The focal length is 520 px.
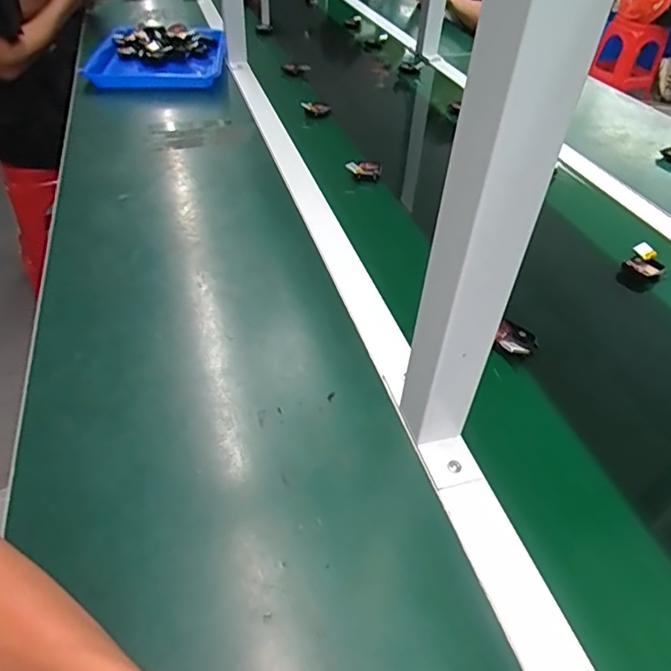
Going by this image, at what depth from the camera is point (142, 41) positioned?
3.289 ft

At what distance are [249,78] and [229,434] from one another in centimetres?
84.4

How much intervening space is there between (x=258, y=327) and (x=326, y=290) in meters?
0.085

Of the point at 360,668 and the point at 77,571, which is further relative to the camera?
the point at 77,571

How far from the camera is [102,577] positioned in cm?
33.8

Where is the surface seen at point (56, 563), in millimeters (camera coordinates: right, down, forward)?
(-183, 150, 341)

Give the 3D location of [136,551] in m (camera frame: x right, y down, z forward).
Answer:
(-0.134, 0.146, 0.351)

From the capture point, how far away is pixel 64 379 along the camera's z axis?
17.81 inches

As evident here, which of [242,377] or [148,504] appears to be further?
[242,377]

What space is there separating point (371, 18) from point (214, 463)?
1715 millimetres

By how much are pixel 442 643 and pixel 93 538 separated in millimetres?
239

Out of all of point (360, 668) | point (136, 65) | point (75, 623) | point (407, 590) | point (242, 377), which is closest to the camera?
point (75, 623)

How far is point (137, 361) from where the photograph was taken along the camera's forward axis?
470 millimetres

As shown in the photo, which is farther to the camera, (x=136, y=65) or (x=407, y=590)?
(x=136, y=65)

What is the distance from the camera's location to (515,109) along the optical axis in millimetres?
237

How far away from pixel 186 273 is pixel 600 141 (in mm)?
715

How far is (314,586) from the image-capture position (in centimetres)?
33.6

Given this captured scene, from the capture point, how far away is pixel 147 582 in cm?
33.7

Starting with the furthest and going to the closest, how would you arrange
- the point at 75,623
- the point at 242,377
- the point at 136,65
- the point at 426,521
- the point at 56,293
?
1. the point at 136,65
2. the point at 56,293
3. the point at 242,377
4. the point at 426,521
5. the point at 75,623

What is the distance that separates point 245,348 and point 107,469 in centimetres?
15.9

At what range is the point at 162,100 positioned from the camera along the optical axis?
91.5 cm

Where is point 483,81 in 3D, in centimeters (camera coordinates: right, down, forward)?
(7.2, -12.3, 25.2)

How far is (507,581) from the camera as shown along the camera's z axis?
0.344 metres
